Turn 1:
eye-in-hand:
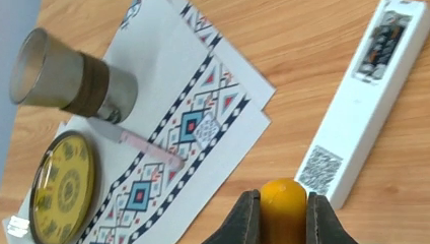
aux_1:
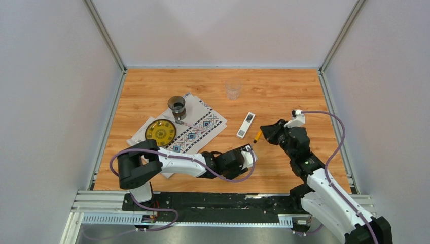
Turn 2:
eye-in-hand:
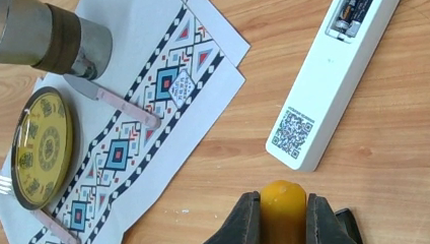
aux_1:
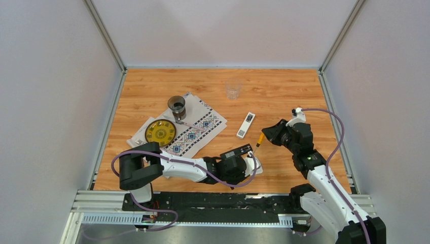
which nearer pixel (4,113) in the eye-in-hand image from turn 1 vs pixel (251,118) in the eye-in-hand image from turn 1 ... pixel (251,118) in the eye-in-hand image from turn 1
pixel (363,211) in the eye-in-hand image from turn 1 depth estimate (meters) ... 0.278
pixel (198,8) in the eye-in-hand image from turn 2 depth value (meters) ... 0.415
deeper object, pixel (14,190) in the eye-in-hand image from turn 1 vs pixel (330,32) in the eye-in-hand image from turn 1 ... pixel (14,190) in the eye-in-hand image from turn 1
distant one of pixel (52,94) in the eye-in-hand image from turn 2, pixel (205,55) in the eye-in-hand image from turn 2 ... pixel (52,94) in the eye-in-hand image from turn 2
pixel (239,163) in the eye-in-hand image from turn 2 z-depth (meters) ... 0.344
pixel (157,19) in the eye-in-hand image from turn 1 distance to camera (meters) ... 0.533
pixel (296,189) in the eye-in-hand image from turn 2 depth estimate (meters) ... 0.134
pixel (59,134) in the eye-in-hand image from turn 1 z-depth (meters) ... 0.604
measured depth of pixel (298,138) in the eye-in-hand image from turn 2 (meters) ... 0.281
